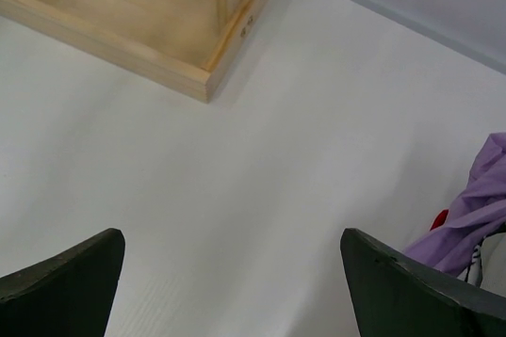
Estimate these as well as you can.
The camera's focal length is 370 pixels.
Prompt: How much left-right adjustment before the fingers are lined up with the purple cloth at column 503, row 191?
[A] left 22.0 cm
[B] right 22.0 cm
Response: [B] right 22.0 cm

